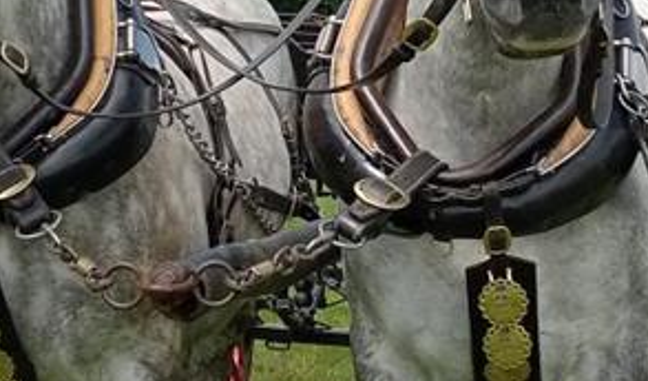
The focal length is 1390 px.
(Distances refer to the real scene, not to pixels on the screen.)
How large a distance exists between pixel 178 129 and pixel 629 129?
1.04 meters

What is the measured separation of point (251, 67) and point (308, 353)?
3.90 m

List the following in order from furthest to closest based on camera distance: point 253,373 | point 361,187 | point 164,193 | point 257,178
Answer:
point 253,373 > point 257,178 > point 164,193 > point 361,187

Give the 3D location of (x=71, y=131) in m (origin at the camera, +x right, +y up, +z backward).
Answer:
(-0.49, 0.11, -2.71)

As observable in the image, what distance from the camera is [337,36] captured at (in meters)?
2.93

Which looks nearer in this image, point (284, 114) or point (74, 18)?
point (74, 18)

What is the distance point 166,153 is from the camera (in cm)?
302

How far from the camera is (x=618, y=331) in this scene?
2.66 metres

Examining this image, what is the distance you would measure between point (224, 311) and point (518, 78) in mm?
1131

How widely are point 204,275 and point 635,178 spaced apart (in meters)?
0.87

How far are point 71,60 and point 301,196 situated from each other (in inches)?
53.1

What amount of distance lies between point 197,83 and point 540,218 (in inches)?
46.4

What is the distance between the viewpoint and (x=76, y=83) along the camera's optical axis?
9.06 ft

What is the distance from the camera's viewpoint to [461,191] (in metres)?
2.53

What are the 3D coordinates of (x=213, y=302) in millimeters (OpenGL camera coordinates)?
(-224, -226, -2823)

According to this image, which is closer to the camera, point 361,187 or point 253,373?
point 361,187

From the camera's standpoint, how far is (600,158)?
253 centimetres

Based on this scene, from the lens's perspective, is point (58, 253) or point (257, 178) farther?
point (257, 178)

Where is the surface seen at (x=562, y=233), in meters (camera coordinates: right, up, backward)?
(0.44, -0.08, -2.60)

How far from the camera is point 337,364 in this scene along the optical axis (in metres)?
6.61

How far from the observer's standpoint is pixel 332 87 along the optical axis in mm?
2713

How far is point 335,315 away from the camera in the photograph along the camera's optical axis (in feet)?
24.5

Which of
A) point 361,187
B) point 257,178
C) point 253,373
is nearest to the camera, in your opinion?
point 361,187
